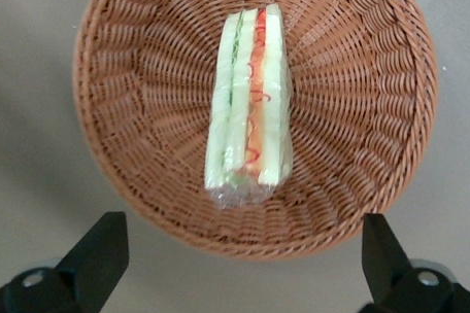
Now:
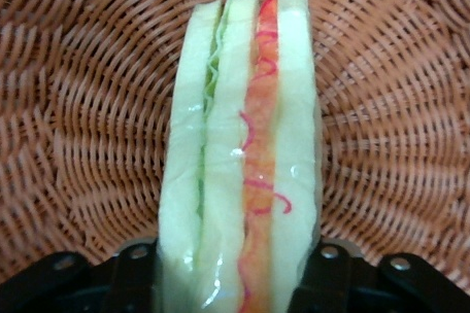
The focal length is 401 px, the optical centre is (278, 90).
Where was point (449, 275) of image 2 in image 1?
[369, 155]
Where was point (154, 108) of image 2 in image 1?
[197, 67]
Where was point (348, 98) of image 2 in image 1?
[302, 55]
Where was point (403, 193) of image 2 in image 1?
[338, 109]
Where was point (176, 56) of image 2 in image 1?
[208, 37]
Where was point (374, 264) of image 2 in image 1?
[327, 152]
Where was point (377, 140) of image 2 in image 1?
[321, 79]
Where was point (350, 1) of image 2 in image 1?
[301, 2]
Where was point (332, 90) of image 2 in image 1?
[293, 51]
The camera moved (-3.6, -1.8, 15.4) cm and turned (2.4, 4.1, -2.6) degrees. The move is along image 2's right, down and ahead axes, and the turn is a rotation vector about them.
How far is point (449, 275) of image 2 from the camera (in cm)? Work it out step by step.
Match in image 1: (369, 155)
Lens distortion: small
Without the rotation = (369, 155) rotated by (-2.4, -4.1, 2.6) degrees = (336, 175)
Parallax in x = 336 - 449 = -113 px
Pixels from centre = 336 - 278 = 58 px
Depth = (focal length · move right - pixels from centre · move ahead) / parallax = (401 · (-3.6) - 58 · 15.4) / (-113) = (-1443.6 - 893.2) / (-113) = -2336.8 / (-113) = 20.7 cm
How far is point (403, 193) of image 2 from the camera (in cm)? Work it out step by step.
Match in image 1: (338, 109)
Lens distortion: small
Without the rotation = (338, 109) rotated by (-2.4, -4.1, 2.6) degrees = (308, 128)
Parallax in x = 308 - 403 = -95 px
Pixels from centre = 308 - 278 = 30 px
Depth = (focal length · move right - pixels from centre · move ahead) / parallax = (401 · (-3.6) - 30 · 15.4) / (-95) = (-1443.6 - 462) / (-95) = -1905.6 / (-95) = 20.1 cm
